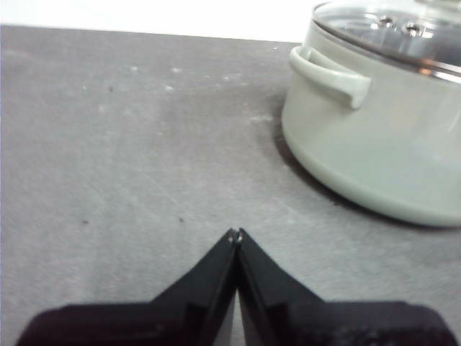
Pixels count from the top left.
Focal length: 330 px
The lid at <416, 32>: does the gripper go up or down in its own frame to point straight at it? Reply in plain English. You'd move up.
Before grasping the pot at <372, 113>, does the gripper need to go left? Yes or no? No.
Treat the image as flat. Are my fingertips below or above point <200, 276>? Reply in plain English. The fingertips appear above point <200, 276> in the image.
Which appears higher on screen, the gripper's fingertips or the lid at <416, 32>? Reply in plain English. In the photo, the lid at <416, 32> appears higher than the gripper's fingertips.
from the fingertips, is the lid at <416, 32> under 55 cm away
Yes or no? Yes.
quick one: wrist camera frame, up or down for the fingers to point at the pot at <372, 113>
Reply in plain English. Up in the wrist-cam view.
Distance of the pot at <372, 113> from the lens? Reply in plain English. Close to 24.6 cm.
